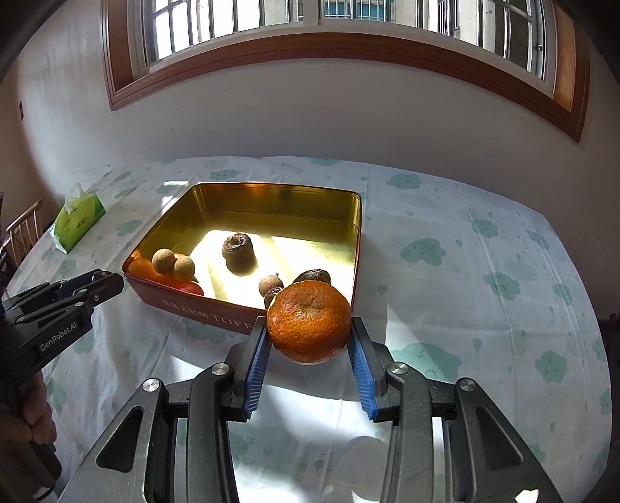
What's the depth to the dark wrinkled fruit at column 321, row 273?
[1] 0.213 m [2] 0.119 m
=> 1
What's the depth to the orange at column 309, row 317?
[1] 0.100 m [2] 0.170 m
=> 1
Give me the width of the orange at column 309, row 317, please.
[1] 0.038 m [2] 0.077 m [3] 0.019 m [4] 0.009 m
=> 1
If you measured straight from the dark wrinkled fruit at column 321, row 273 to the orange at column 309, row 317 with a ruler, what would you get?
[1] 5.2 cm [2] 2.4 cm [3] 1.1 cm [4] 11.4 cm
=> 4
